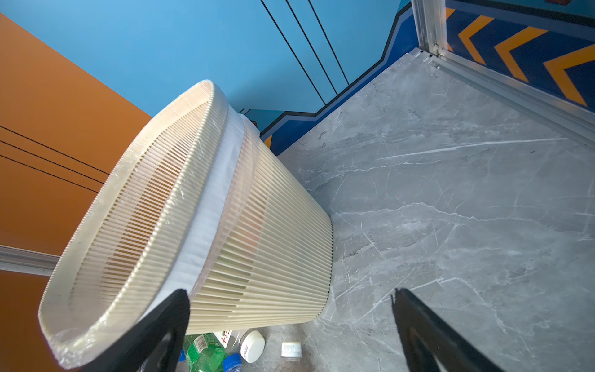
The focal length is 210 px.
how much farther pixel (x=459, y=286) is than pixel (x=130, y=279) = 13.7 cm.
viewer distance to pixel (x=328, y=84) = 52.1 cm.
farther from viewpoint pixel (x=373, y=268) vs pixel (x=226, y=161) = Pixel (x=373, y=268).
